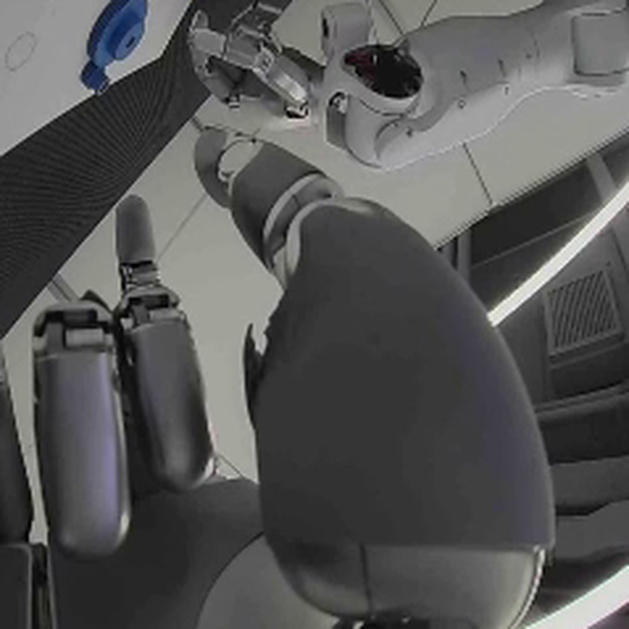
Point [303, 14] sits 124.7 cm from the camera.
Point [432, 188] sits 150.3 cm from the camera.
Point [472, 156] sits 143.5 cm from the camera.
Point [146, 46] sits 31.3 cm from the camera.
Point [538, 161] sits 143.5 cm from the camera.
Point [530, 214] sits 276.7 cm from the camera.
